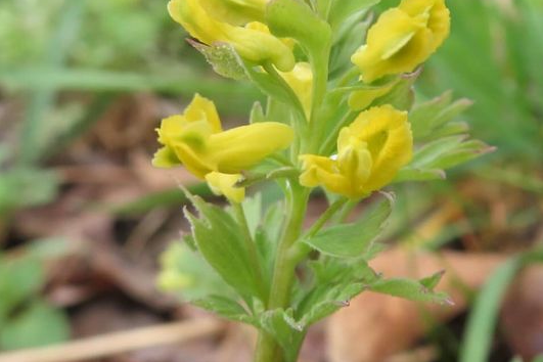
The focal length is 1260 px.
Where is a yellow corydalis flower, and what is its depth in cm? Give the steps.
Position in the image: (217, 145)
Endpoints: (159, 139), (288, 145)
Apparent size = sqrt((288 - 159)^2 + (145 - 139)^2) = 129 px
Physical size: about 1.5 cm
Depth = focal length * physical size / apparent size = 1260 * 1.5 / 129 = 14.7 cm
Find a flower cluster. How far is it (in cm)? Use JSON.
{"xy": [307, 57], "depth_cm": 15.6}
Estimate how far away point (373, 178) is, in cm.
14.4
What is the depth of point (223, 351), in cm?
28.5
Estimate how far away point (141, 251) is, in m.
0.333
